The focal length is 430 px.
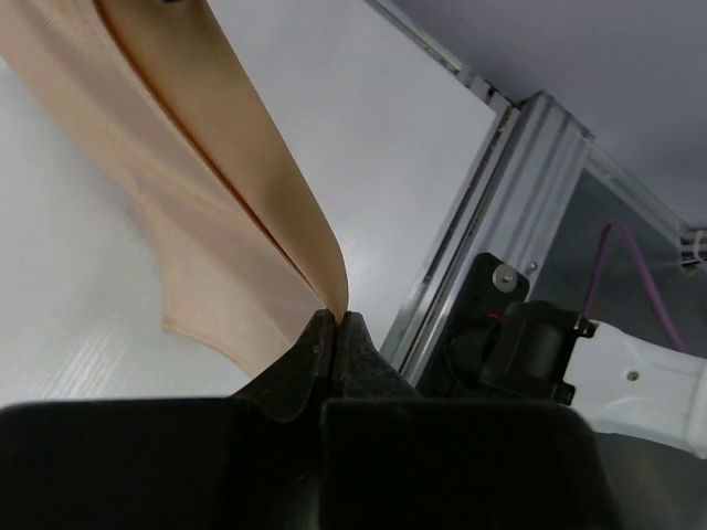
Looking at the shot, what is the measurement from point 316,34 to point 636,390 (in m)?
0.38

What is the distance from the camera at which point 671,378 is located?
0.802 feet

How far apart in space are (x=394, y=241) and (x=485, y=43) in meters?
0.23

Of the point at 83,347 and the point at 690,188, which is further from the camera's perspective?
the point at 690,188

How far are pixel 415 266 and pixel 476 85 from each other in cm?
22.2

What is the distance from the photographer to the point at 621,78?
1.374ft

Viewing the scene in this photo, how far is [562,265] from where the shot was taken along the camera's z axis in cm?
48.7

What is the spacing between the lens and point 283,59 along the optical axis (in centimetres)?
38.2

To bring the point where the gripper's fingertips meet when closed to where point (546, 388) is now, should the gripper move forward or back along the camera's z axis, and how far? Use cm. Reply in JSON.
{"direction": "forward", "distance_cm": 13.8}

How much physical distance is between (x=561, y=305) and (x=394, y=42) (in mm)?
333

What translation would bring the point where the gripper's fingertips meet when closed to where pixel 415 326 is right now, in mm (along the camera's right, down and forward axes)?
(64, 38, 276)

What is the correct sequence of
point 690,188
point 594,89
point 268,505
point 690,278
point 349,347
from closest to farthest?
point 268,505
point 349,347
point 594,89
point 690,188
point 690,278

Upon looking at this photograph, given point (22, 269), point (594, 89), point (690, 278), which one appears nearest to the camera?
point (22, 269)

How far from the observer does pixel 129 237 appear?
12.90 inches

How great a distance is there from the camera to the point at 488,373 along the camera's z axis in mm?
322

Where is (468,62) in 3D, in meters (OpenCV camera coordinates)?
(0.126, -0.234, 0.480)

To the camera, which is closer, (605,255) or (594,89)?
(594,89)

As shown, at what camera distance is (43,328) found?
30.4cm

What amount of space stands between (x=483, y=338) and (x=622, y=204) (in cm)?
30.6

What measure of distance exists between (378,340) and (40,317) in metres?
0.27

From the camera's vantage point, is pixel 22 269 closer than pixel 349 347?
No

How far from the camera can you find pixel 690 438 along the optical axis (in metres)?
0.23

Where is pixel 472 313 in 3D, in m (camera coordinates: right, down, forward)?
(0.116, 0.042, 0.432)

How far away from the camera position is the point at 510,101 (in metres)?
0.50

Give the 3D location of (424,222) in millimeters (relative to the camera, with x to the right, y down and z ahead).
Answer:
(67, -48, 428)

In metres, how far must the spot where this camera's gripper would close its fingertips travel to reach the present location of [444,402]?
0.12

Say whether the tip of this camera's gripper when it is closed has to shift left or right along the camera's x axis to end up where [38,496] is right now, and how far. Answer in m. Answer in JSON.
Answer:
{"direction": "left", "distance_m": 0.016}
